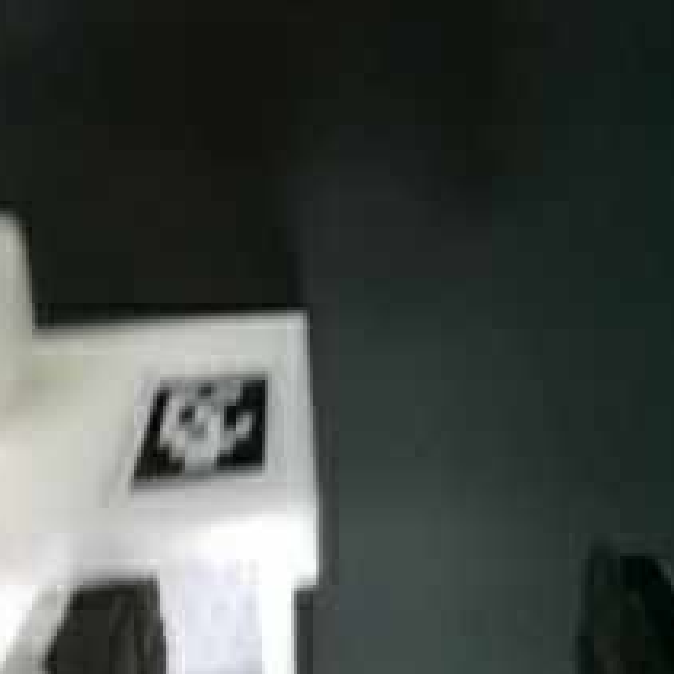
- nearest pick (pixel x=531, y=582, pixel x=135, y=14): pixel x=135, y=14
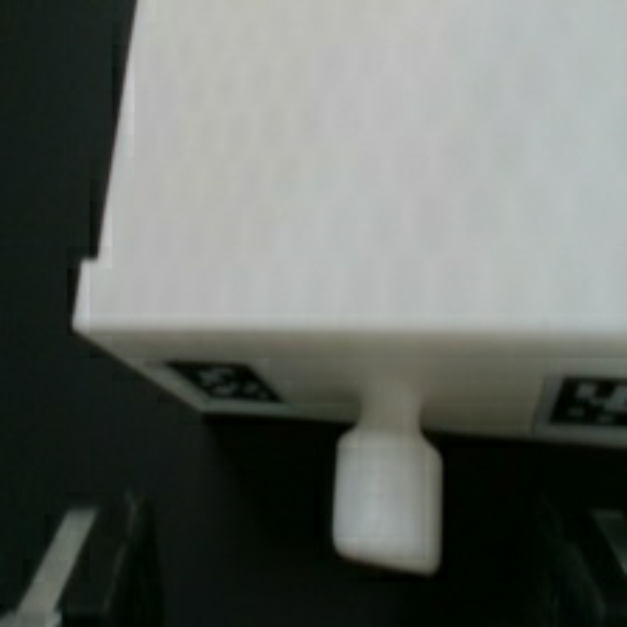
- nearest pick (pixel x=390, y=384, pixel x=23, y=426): pixel x=390, y=384
